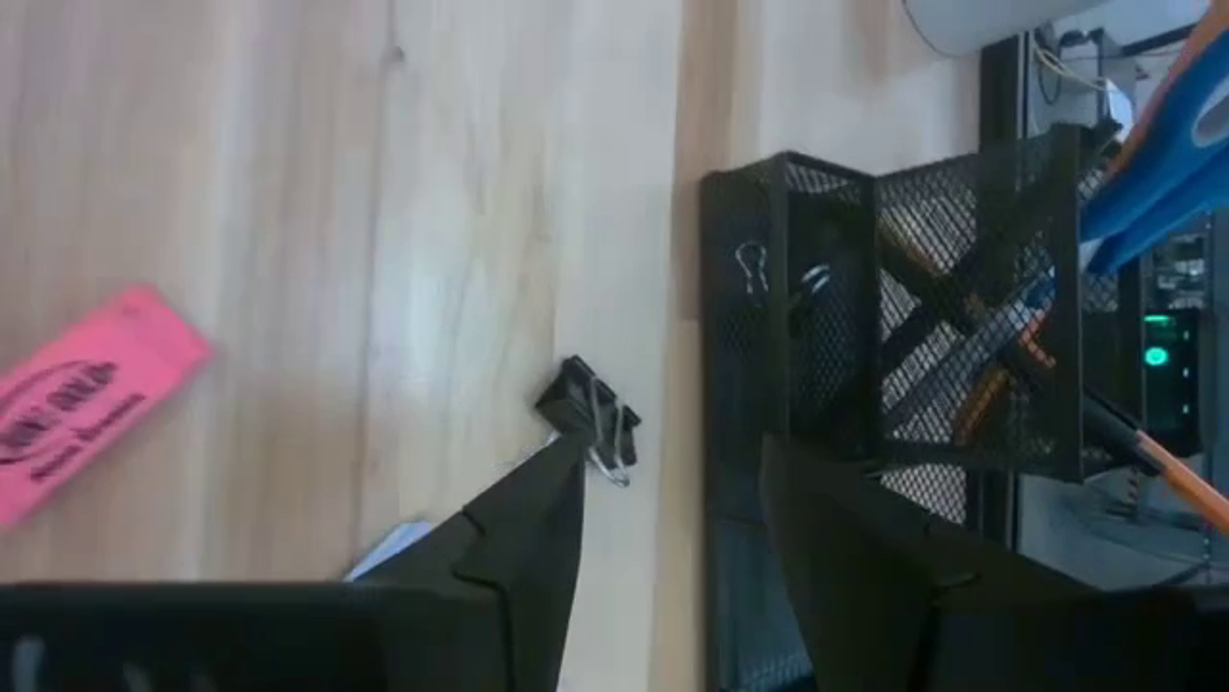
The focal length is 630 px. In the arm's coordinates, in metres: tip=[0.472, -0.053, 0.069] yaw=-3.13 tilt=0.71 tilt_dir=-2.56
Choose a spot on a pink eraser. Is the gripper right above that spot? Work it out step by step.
Pink eraser: pixel (87, 408)
Going straight down, the gripper lands at: (482, 414)
Gap right in the picture ≈ -0.086 m
Gap up in the picture ≈ 0.007 m
Picture right, in the arm's axes = (cos(yaw), sin(yaw)) = (cos(-3.13), sin(-3.13)) = (-1.000, -0.012)
Picture up, in the arm's axes = (-sin(yaw), cos(yaw)) = (0.012, -1.000)
Move = gap right * picture right + gap up * picture up = -0.086 * (-1.000, -0.012) + 0.007 * (0.012, -1.000) = (0.086, -0.006) m
Target = tip + move = (0.472, -0.053) + (0.086, -0.006) = (0.558, -0.059) m
Length of the move = sqrt(0.086^2 + (-0.006)^2) = 0.086 m
Lined up (within 0.02 m)? 0.086 >= 0.02, so no
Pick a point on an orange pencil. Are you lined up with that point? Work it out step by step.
Orange pencil: pixel (999, 370)
Going straight down, the gripper lands at: (482, 414)
Gap right in the picture ≈ 0.148 m
Gap up in the picture ≈ 0.011 m
Picture right, in the arm's axes = (cos(yaw), sin(yaw)) = (cos(-3.13), sin(-3.13)) = (-1.000, -0.012)
Picture up, in the arm's axes = (-sin(yaw), cos(yaw)) = (0.012, -1.000)
Move = gap right * picture right + gap up * picture up = 0.148 * (-1.000, -0.012) + 0.011 * (0.012, -1.000) = (-0.148, -0.013) m
Target = tip + move = (0.472, -0.053) + (-0.148, -0.013) = (0.324, -0.066) m
Length of the move = sqrt((-0.148)^2 + (-0.013)^2) = 0.149 m
Lined up (within 0.02 m)? 0.149 >= 0.02, so no
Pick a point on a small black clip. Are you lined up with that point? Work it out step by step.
Small black clip: pixel (590, 416)
Going straight down, the gripper lands at: (482, 414)
Gap right in the picture ≈ 0.028 m
Gap up in the picture ≈ -0.001 m
Picture right, in the arm's axes = (cos(yaw), sin(yaw)) = (cos(-3.13), sin(-3.13)) = (-1.000, -0.012)
Picture up, in the arm's axes = (-sin(yaw), cos(yaw)) = (0.012, -1.000)
Move = gap right * picture right + gap up * picture up = 0.028 * (-1.000, -0.012) + (-0.001) * (0.012, -1.000) = (-0.028, 0.001) m
Target = tip + move = (0.472, -0.053) + (-0.028, 0.001) = (0.444, -0.052) m
Length of the move = sqrt((-0.028)^2 + 0.001^2) = 0.028 m
Lined up (within 0.02 m)? 0.028 >= 0.02, so no
